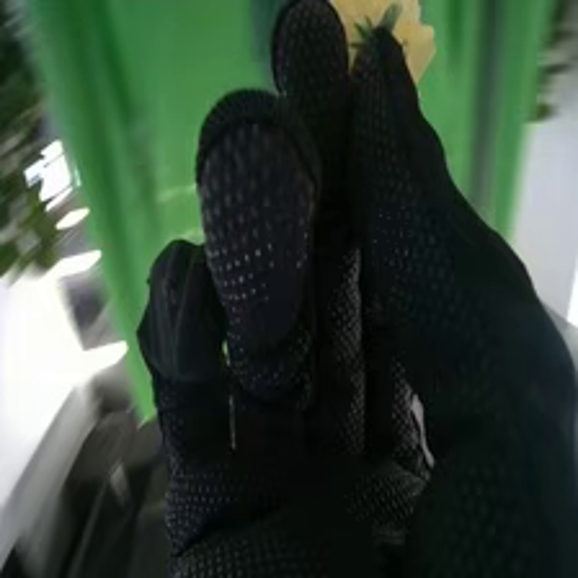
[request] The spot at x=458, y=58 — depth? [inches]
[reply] The spot at x=458, y=58 sits about 44.0 in away.
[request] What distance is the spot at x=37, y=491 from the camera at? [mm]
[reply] The spot at x=37, y=491 sits about 3017 mm away.
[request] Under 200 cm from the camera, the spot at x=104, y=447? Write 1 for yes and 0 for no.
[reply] 0
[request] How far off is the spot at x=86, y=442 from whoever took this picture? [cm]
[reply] Close to 371.7 cm.
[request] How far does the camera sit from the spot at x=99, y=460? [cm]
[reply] Close to 346.4 cm.
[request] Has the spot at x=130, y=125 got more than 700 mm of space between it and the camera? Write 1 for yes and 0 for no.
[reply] 1
